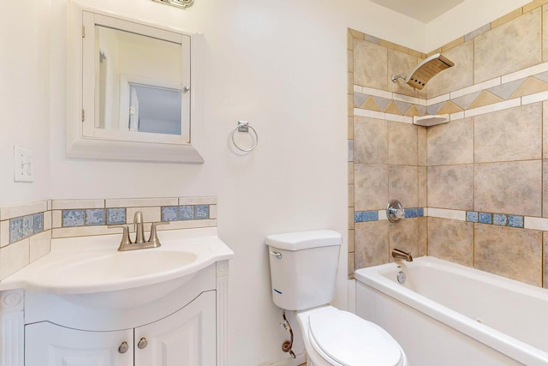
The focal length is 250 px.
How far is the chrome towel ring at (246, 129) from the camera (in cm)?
141.2
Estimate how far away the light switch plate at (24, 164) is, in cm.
88.1
